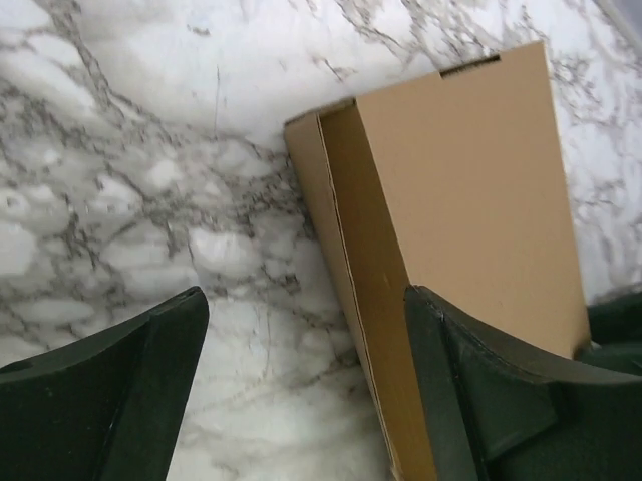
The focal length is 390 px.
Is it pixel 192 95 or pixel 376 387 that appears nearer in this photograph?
pixel 192 95

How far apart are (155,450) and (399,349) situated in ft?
0.450

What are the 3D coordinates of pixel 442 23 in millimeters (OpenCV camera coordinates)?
(89, -168, 294)

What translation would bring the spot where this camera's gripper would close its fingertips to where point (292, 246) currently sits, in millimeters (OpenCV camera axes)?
(-11, -18, 74)

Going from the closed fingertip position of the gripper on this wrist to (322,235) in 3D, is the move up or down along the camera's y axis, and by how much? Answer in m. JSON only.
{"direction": "up", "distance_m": 0.024}

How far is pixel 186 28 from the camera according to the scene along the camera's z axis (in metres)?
0.185

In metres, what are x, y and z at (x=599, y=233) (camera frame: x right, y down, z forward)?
(0.341, -0.015, 0.482)

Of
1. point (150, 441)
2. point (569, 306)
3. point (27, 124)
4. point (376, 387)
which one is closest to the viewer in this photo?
point (150, 441)

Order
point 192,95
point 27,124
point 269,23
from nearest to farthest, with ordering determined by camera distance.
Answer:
point 27,124 < point 192,95 < point 269,23

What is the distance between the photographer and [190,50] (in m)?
0.186

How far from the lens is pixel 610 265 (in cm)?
50.8

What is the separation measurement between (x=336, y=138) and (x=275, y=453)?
6.88 inches

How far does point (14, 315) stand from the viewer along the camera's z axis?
0.494ft

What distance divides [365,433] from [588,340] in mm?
203

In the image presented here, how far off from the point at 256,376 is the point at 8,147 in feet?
0.495

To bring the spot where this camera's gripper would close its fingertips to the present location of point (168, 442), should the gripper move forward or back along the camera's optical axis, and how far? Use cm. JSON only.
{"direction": "back", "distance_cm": 4.0}

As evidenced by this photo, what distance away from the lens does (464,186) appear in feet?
0.699

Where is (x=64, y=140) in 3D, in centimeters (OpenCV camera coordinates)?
(-10.6, -4.3, 15.8)

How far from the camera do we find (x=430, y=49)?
28.8 centimetres

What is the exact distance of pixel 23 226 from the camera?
0.496 feet

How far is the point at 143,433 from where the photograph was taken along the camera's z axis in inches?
3.75

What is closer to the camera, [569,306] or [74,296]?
[74,296]

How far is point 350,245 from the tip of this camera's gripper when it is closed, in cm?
6.7

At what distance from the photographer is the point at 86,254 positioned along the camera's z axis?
0.539 feet

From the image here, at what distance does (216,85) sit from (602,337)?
36.8 centimetres

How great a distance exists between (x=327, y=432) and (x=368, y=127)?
182mm

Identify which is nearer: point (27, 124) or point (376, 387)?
point (27, 124)
